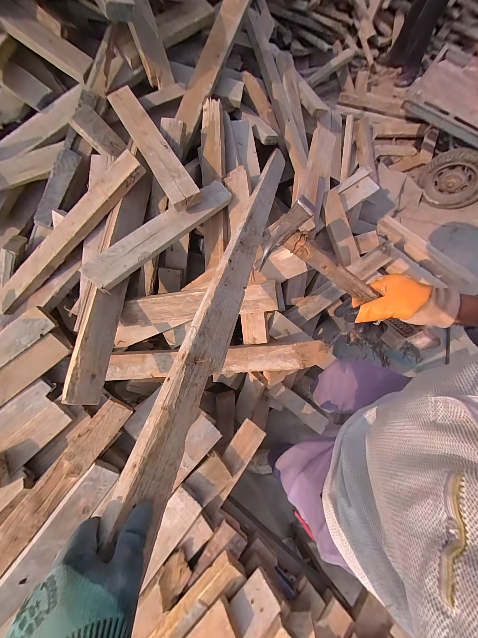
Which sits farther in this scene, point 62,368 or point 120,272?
point 62,368

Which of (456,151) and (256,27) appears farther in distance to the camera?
(456,151)

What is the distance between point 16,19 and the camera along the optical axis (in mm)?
572

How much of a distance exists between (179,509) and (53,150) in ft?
3.69

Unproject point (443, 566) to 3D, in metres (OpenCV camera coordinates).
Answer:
(0.141, 0.170, 0.166)

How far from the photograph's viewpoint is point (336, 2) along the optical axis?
142.7 centimetres

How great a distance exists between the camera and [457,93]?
1.20 m

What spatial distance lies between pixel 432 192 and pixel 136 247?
182.9 cm

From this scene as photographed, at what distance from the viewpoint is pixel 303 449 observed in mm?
677

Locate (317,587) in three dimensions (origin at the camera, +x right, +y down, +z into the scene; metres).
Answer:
(0.224, 0.765, 0.698)

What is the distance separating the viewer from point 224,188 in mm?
757

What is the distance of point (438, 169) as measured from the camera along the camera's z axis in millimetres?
1342

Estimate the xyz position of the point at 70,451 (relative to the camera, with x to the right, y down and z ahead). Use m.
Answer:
(-0.448, 0.350, 0.642)

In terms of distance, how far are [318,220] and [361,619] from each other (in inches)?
49.65

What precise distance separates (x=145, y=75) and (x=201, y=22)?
23.5cm

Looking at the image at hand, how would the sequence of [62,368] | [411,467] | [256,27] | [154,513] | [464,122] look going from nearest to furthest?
[411,467]
[154,513]
[62,368]
[256,27]
[464,122]

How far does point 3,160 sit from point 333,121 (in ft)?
5.18

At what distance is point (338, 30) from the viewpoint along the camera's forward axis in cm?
154.2

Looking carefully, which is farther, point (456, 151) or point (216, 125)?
point (456, 151)

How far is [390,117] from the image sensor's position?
5.244ft

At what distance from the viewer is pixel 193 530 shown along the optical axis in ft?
2.17

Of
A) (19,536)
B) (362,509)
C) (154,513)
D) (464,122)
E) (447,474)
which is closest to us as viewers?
(447,474)

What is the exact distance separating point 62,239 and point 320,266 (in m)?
0.74
